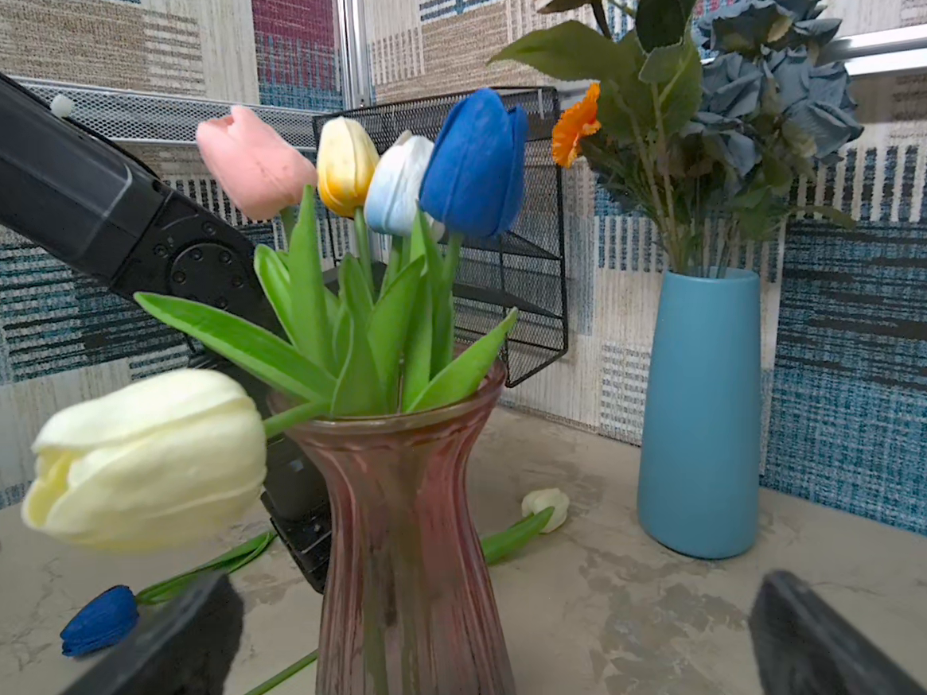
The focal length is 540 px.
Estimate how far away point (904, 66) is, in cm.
41.4
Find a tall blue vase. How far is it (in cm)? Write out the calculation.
Location: (703, 420)
Edge pixels: (694, 556), (714, 278)
Span in pixels = √((714 - 694)² + (556 - 278)²) = 279 px
True span ≈ 21.1 cm
Distance = focal length × true span / span in pixels = 540 × 21.1 / 279 = 40.8 cm
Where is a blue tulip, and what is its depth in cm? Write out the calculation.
Location: (474, 178)
Edge pixels: (434, 148), (522, 177)
Span in pixels = √((522 - 434)² + (177 - 148)²) = 93 px
True span ≈ 3.1 cm
Distance = focal length × true span / span in pixels = 540 × 3.1 / 93 = 18.0 cm
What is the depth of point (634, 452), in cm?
61.7
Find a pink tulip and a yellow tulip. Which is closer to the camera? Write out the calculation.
Pink tulip: pixel (257, 165), depth ≈ 22.2 cm
Yellow tulip: pixel (347, 152), depth ≈ 25.9 cm
Compare the depths: 22.2 < 25.9
Answer: pink tulip
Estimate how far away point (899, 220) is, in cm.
47.6
